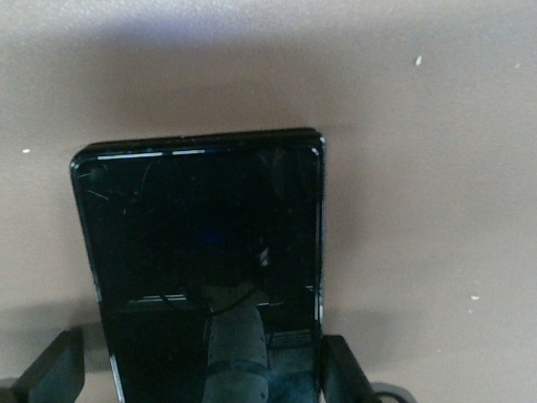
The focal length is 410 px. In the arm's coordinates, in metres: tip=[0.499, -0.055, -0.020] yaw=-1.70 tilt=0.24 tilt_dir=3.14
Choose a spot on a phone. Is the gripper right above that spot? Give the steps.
Phone: pixel (205, 289)
Where the gripper would land: (206, 343)
Error right in the image ~ 0.002 m
Error up in the image ~ 0.042 m
Image right, in the arm's axes = (cos(yaw), sin(yaw)) = (cos(-1.70), sin(-1.70)) = (-0.129, -0.992)
Image up, in the arm's axes = (-sin(yaw), cos(yaw)) = (0.992, -0.129)
Move = error right * image right + error up * image up = 0.002 * (-0.129, -0.992) + 0.042 * (0.992, -0.129) = (0.041, -0.007) m
New position = tip + move = (0.499, -0.055) + (0.041, -0.007) = (0.540, -0.062) m
Length of the move = sqrt(0.041**2 + (-0.007)**2) = 0.042 m
Lined up (within 0.02 m)? 0.042 >= 0.02, so no
